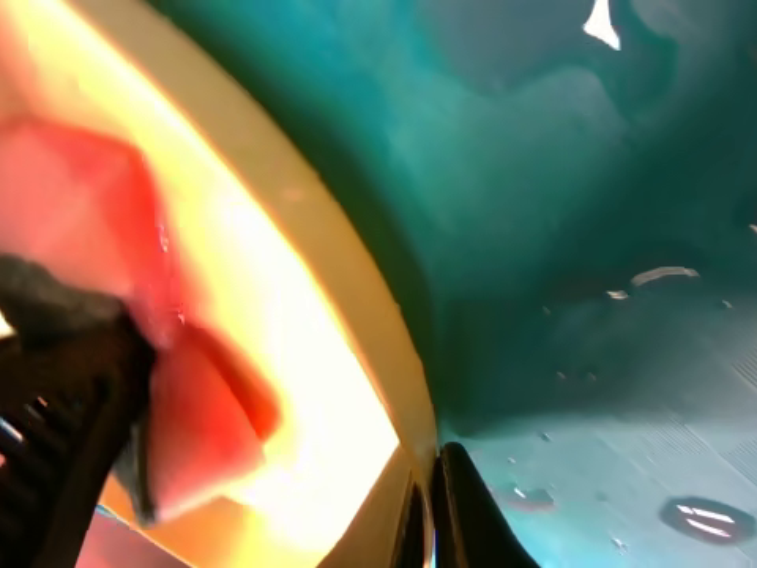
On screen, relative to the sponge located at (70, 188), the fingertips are lower.
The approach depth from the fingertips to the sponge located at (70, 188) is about 21 mm.
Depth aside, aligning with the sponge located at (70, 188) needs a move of 66 mm left and 48 mm up.
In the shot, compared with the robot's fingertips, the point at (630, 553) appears lower.
